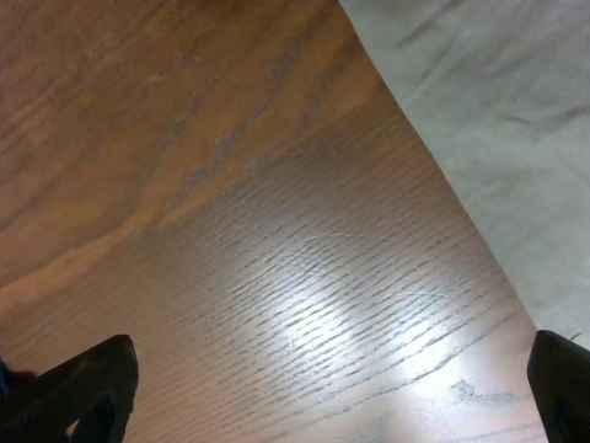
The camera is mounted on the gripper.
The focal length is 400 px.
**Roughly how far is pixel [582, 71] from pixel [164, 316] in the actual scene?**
26.2 cm

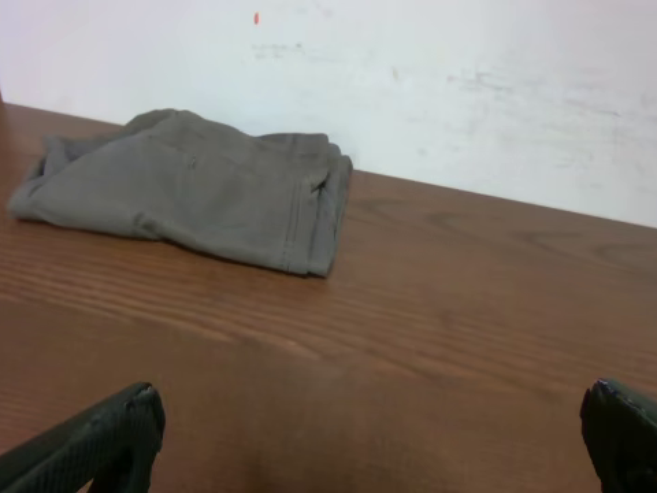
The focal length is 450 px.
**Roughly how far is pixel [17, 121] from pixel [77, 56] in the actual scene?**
11.4 cm

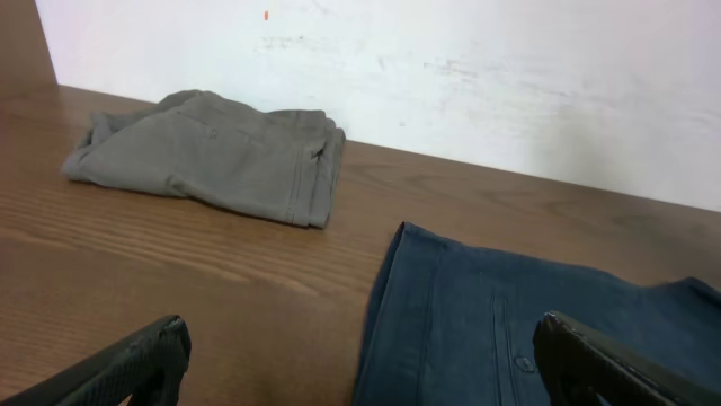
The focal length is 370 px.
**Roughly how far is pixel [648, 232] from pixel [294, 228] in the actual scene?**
49.2 cm

